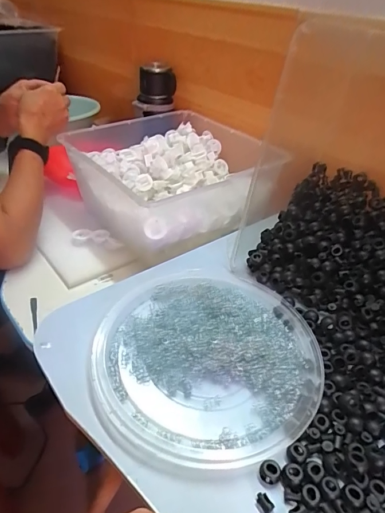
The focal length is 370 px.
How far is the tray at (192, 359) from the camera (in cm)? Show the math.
Endpoints: (90, 374), (324, 374)
True size ≈ 24.9 cm
Size in pixels = 324 - 90 = 234 px
Distance = focal length × true size / size in pixels = 370 × 24.9 / 234 = 39.4 cm
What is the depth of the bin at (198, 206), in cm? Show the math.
Endpoints: (69, 159), (291, 159)
True size ≈ 40.8 cm
Size in pixels = 291 - 69 = 222 px
Distance = focal length × true size / size in pixels = 370 × 40.8 / 222 = 68.0 cm
